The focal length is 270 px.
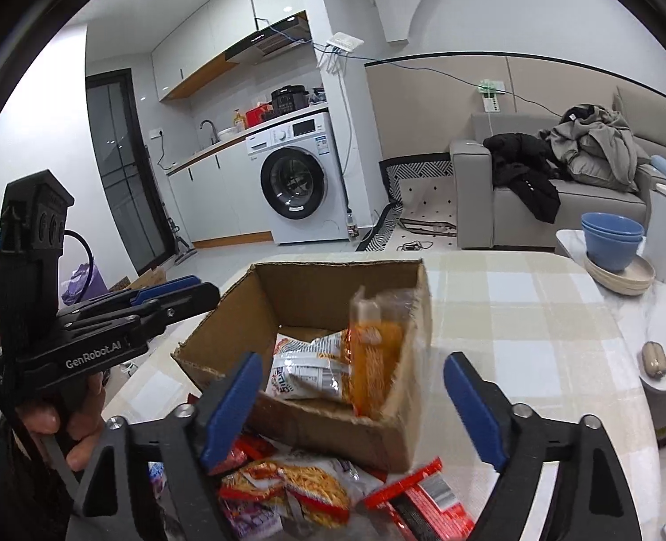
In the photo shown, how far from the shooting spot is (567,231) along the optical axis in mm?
612

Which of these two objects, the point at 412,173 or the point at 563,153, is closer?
the point at 563,153

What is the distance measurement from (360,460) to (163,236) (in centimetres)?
303.3

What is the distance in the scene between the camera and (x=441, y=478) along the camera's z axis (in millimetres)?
143

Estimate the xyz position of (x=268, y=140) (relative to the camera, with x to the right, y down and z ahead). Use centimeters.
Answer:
(-48.4, -95.6, 180.0)

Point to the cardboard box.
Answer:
[296, 298]

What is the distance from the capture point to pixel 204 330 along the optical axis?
251mm

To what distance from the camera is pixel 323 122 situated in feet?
5.256

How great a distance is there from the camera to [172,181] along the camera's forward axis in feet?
7.889

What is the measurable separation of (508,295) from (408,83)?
1987mm

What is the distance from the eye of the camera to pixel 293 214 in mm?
2018

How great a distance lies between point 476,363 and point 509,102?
2.041 meters

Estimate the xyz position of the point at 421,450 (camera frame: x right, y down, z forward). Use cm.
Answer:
(7.4, 15.5, 18.7)

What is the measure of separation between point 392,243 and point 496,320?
1.512 m

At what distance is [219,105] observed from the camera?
222.1 centimetres

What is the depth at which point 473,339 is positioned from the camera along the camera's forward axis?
0.927 ft

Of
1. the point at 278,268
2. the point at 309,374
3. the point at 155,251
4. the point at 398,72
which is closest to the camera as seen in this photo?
the point at 309,374

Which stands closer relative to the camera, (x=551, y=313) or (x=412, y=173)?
(x=551, y=313)
